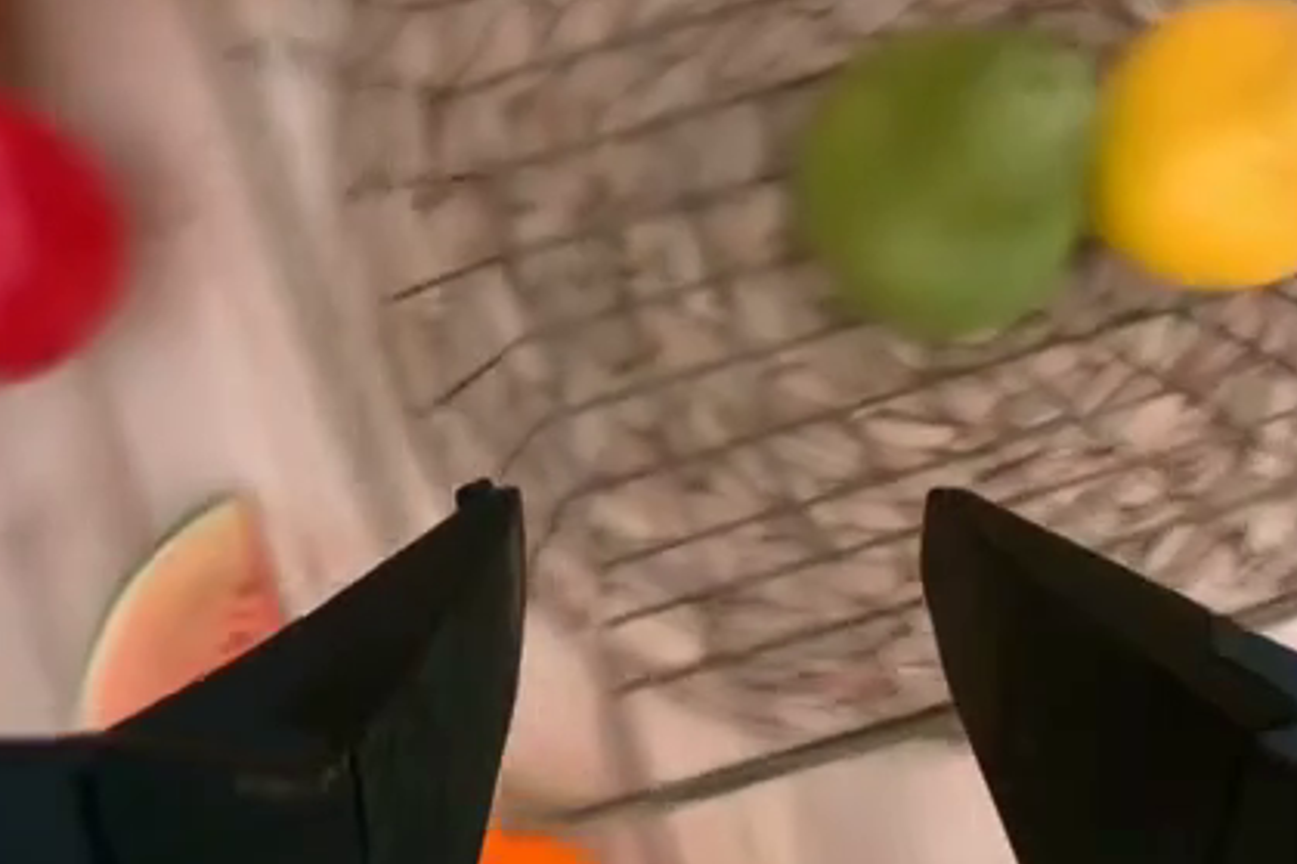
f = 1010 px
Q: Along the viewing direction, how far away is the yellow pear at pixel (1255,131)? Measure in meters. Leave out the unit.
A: 0.234
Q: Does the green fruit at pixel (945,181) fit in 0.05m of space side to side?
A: No
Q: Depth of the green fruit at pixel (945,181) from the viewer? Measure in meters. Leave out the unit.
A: 0.228
